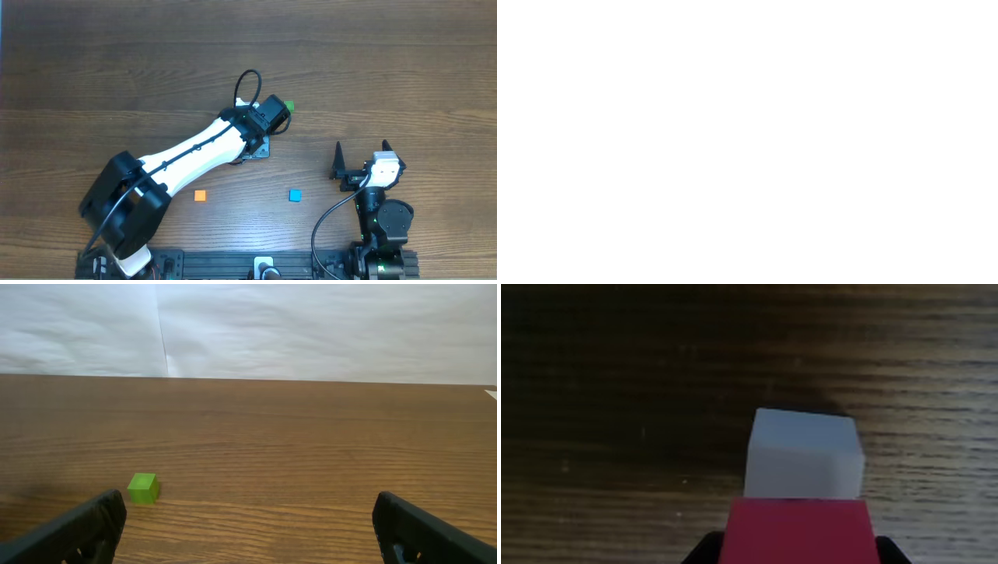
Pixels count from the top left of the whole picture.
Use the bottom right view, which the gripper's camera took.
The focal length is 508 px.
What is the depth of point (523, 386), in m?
0.134
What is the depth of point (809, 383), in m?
0.134
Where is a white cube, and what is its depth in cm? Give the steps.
Position in the image: (806, 455)
Endpoints: (748, 452), (862, 461)
Size in the image = sqrt((862 - 748)**2 + (461 - 452)**2) = 114 px
True size ~ 2.5 cm
Distance from the camera = focal length * true size / size in the image = 508 * 2.5 / 114 = 11.1 cm
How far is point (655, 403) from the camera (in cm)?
13.6
